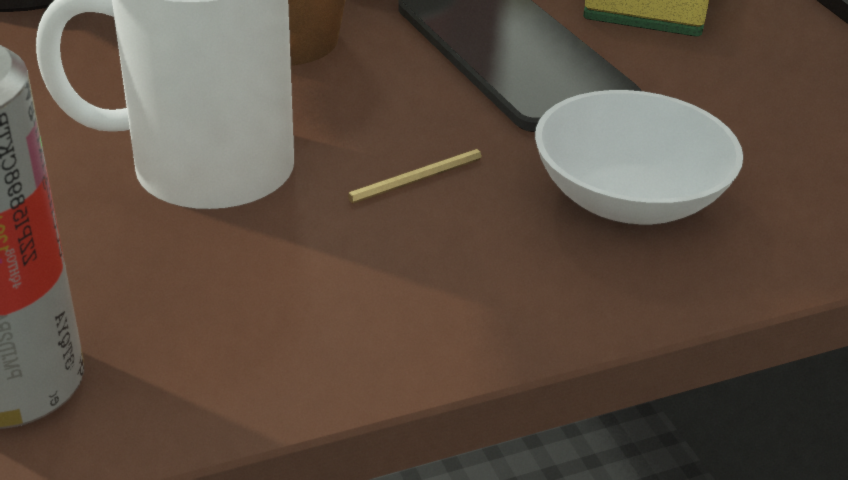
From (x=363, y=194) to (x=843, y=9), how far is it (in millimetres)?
343

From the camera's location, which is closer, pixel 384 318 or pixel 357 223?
pixel 384 318

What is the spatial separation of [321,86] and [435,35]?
7.7 centimetres

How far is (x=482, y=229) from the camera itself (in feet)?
1.728

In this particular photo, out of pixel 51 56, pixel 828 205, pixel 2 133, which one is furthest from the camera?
pixel 828 205

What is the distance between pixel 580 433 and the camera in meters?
1.495

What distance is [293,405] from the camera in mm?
436

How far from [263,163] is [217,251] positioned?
1.91 inches

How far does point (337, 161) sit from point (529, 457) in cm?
96.1

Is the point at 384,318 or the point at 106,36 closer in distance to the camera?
the point at 384,318

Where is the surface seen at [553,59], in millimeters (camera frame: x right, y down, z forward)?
(70, -98, 637)

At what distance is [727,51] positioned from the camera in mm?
669

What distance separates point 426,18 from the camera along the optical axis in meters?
0.670

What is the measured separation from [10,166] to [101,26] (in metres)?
0.324

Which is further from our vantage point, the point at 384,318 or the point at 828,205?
the point at 828,205

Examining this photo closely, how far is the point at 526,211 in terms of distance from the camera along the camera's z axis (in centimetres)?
53.9

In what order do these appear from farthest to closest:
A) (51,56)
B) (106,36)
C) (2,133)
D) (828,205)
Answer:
(106,36) > (828,205) > (51,56) > (2,133)

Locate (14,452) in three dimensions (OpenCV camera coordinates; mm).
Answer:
(-144, 75, 413)

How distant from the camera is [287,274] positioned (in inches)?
19.56

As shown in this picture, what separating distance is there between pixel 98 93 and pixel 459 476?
36.41 inches

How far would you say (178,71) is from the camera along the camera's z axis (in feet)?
1.604

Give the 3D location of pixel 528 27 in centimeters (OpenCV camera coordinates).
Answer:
(5.9, -12.1, 66.6)

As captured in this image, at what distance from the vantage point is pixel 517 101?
1.971 feet
